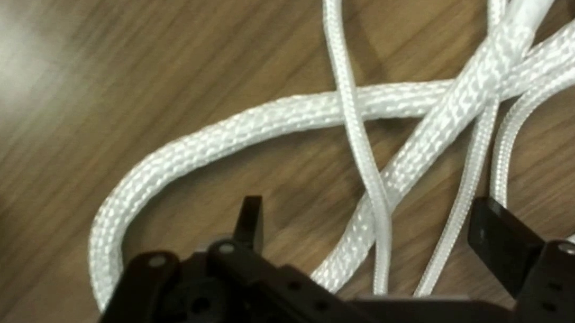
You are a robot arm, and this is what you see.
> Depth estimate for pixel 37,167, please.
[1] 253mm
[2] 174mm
[2]
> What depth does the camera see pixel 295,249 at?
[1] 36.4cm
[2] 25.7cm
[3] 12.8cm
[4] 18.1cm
[4]
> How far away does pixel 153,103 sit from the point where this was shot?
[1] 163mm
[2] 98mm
[1]
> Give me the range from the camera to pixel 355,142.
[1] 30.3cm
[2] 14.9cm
[2]
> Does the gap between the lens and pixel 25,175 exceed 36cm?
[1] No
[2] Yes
[1]
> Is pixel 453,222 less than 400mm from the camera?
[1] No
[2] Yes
[2]
